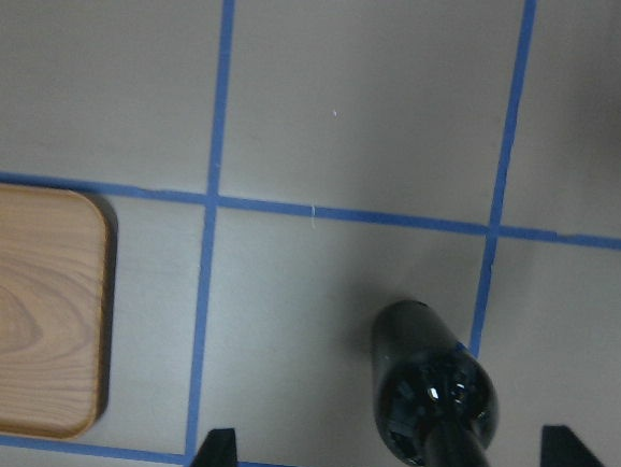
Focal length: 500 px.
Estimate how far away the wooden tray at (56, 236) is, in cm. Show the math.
Real size ~ 22.3 cm
Edge pixels: (56, 190), (56, 437)
Size in pixels = 437 - 190 = 247 px
Depth = focal length * real size / size in pixels = 500 * 22.3 / 247 = 45.1 cm
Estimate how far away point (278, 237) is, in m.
0.43
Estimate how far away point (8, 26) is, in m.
0.41
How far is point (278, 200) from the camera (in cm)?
42.6
